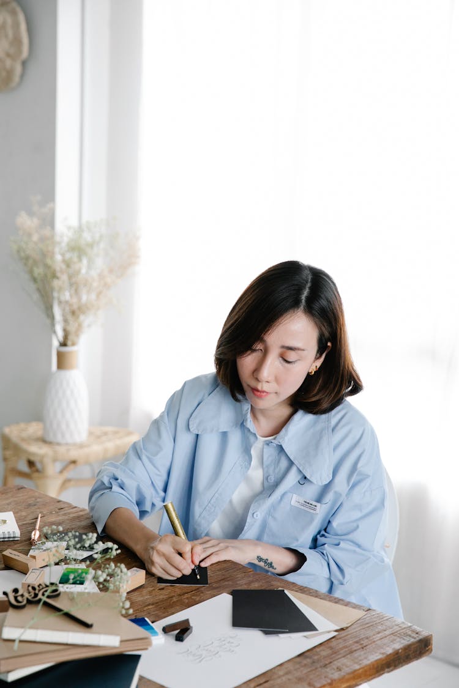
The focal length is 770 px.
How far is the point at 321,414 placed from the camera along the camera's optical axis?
1.71m

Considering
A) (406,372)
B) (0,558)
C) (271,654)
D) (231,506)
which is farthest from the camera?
(406,372)

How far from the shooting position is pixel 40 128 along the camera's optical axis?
11.2 feet

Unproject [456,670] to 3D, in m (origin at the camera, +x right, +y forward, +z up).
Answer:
(0.75, 2.55, -1.09)

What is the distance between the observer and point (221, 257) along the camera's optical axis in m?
3.06

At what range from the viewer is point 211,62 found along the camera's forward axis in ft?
10.0

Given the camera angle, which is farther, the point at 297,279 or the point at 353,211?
the point at 353,211

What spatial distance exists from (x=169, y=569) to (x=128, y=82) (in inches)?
102

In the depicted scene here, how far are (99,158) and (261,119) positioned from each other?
0.95m

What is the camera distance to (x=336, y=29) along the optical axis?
8.63 feet

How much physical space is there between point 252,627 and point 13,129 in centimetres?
294

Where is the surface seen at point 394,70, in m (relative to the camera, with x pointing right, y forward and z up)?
(0.54, 2.51, 0.90)

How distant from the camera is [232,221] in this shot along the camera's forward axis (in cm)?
303

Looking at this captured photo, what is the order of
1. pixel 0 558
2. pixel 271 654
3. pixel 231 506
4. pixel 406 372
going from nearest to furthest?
pixel 271 654
pixel 0 558
pixel 231 506
pixel 406 372

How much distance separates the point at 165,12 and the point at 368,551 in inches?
99.4

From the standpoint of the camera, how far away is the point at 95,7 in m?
3.42

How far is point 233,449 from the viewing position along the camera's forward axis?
1.73 metres

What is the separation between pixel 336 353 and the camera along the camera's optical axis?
1.72m

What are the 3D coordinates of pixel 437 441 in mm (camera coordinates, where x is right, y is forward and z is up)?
(685, 2525, -323)

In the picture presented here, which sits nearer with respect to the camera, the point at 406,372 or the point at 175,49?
the point at 406,372

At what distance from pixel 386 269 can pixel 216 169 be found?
0.88m

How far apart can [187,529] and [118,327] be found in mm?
1918
